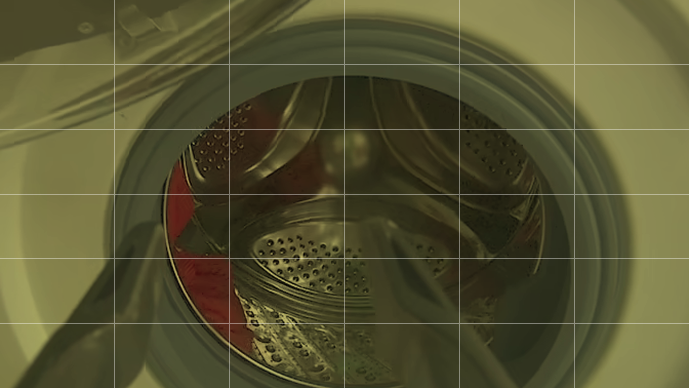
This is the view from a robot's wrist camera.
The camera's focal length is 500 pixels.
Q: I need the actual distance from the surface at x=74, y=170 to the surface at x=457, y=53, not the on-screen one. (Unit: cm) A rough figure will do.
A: 27 centimetres.
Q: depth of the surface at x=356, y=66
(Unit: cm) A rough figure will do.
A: 31 centimetres.
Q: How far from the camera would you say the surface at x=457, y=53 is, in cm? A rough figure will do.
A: 30 centimetres.
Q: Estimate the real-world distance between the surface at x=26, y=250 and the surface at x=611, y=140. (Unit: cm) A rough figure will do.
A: 41 centimetres.
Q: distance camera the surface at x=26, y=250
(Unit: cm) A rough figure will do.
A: 36 centimetres.
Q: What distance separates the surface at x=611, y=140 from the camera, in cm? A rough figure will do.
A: 32 centimetres.
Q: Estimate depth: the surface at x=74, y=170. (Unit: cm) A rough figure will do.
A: 34 centimetres.
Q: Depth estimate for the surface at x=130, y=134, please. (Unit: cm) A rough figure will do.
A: 33 centimetres.
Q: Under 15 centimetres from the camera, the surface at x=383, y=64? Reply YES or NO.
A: NO.
